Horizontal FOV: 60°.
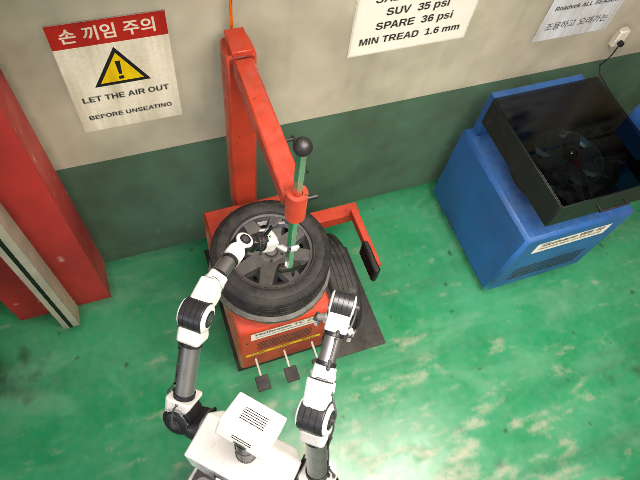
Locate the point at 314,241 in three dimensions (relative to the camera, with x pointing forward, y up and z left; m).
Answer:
(2.620, -0.007, 0.026)

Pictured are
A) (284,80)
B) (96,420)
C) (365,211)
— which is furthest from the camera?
(365,211)

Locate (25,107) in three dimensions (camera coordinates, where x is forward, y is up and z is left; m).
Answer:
(2.184, 0.525, 1.166)

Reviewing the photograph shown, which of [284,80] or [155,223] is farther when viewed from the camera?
[155,223]

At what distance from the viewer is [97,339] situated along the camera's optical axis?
3.14 m

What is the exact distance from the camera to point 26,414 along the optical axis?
9.557 feet

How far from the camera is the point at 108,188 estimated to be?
9.115 ft

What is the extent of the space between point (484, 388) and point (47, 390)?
2.45m

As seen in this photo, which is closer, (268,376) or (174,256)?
(268,376)

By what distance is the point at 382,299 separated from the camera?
11.290ft

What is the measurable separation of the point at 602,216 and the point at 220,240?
2.09 meters

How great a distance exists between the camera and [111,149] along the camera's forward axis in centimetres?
255.0

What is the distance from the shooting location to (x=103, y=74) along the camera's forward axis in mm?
2166

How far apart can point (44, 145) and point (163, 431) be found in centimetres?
157.4

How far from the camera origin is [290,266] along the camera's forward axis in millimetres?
2224

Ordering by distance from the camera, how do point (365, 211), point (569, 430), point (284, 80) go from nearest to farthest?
point (284, 80) < point (569, 430) < point (365, 211)

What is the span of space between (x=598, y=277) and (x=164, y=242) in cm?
283.9

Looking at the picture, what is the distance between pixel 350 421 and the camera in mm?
3064

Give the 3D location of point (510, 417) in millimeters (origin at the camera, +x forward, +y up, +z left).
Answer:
(3165, -1018, -1093)

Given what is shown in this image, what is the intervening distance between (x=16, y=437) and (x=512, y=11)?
3.29 metres

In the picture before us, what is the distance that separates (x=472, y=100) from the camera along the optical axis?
10.513 ft

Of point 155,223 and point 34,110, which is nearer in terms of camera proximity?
point 34,110

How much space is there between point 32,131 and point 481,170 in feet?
7.54
